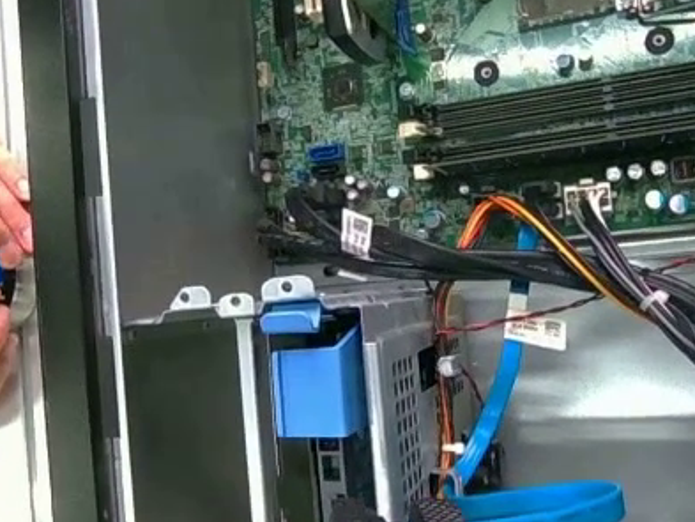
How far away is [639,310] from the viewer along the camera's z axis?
0.838ft

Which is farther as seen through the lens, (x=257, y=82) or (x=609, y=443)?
(x=257, y=82)

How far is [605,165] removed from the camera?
0.307m

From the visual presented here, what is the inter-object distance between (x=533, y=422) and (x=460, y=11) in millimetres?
200

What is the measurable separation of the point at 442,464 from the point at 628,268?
102 millimetres

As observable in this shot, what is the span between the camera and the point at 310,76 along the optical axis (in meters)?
0.363

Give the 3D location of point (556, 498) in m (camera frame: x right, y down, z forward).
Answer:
(0.056, 0.064, 0.188)

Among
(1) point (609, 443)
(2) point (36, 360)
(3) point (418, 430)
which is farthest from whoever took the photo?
(2) point (36, 360)

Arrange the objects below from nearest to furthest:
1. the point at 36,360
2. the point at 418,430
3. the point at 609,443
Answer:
the point at 418,430
the point at 609,443
the point at 36,360

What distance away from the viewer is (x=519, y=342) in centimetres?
27.6

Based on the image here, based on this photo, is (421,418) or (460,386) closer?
(421,418)

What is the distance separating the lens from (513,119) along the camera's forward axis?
318 millimetres

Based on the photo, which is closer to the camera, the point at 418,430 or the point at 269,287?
the point at 269,287

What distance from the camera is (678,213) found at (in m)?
0.293

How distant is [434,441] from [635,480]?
11.7 centimetres

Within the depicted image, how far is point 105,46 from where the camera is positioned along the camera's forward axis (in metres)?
0.230

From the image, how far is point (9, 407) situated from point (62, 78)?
313 mm

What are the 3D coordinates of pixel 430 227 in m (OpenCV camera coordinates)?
(0.039, -0.016, 0.331)

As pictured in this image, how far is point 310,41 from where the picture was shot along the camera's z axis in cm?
36.1

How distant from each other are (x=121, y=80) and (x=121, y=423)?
0.115m

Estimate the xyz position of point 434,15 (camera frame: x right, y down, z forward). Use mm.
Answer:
(42, -119, 340)

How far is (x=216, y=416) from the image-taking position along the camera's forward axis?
313 mm

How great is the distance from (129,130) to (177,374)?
0.102 metres
